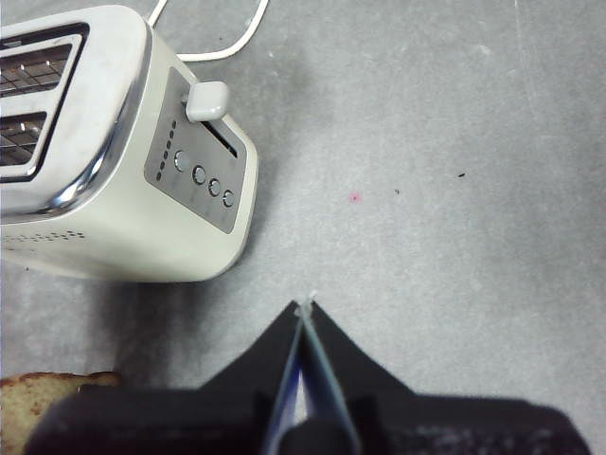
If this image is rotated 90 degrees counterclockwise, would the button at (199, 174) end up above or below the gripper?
below

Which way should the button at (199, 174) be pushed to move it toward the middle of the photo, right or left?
right

